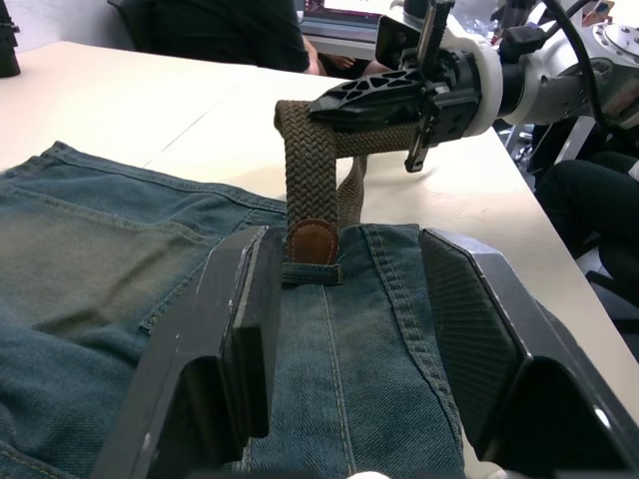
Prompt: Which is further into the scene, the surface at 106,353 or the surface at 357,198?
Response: the surface at 357,198

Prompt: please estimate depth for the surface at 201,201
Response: about 32.7 centimetres

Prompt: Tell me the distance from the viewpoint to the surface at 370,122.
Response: about 25.4 centimetres

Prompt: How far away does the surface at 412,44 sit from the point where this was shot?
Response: about 28.1 centimetres

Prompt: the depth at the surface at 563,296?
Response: about 29.0 centimetres

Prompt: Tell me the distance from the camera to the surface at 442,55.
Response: about 25.5 centimetres

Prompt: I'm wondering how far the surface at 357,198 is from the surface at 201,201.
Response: about 13.0 centimetres

